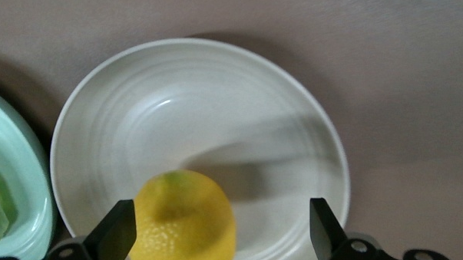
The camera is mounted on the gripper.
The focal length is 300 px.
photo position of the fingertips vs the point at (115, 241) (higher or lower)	Higher
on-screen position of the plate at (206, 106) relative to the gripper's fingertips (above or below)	Above
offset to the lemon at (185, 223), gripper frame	Left by 0.020 meters, down by 0.008 meters, back by 0.008 meters
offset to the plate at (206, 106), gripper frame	Left by 0.013 meters, up by 0.048 meters, forward by 0.034 meters
